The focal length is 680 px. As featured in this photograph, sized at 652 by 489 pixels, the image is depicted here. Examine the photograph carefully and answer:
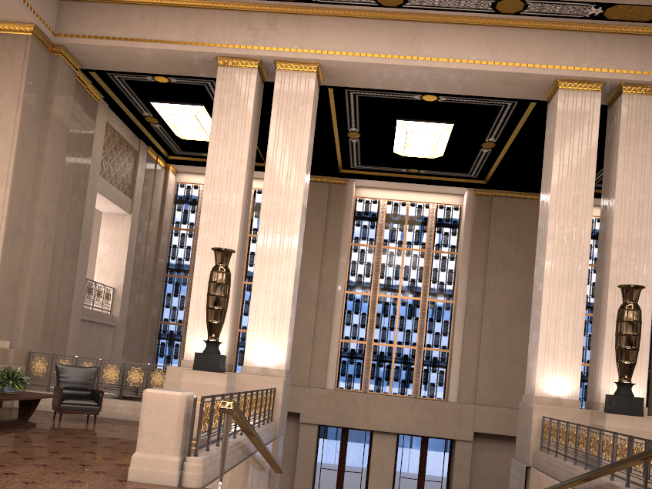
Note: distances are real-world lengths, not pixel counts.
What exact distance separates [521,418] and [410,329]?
7.31 metres

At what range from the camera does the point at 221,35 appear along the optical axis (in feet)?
39.6

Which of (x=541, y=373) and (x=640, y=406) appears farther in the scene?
(x=541, y=373)

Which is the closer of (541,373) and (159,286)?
(541,373)

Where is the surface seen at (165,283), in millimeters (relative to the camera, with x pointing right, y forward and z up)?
(-4521, 19000, -1107)

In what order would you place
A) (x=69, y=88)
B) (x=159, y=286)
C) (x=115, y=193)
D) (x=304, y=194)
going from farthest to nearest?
(x=159, y=286)
(x=115, y=193)
(x=69, y=88)
(x=304, y=194)

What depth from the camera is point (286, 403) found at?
37.4ft

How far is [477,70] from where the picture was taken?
1169cm

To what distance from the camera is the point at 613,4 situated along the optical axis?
36.2 ft

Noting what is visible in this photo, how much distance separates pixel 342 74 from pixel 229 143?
236 cm

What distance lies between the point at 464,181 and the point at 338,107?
529cm

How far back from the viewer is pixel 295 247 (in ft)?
37.5

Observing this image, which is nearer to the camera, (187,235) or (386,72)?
(386,72)

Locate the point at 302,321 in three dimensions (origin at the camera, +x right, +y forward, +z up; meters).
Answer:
(-0.63, 17.90, -2.05)

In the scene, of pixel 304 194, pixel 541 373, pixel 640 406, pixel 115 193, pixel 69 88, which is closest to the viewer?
pixel 640 406

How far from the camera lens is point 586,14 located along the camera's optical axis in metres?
11.4

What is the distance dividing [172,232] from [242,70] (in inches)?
322

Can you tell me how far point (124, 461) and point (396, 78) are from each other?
8.24 m

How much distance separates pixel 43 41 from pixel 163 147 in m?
6.06

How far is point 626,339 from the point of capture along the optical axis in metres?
9.48

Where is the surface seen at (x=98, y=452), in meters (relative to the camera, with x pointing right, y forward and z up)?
(-2.47, 7.14, -2.25)

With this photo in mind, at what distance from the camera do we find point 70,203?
13299 mm

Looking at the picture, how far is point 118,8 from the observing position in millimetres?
12276
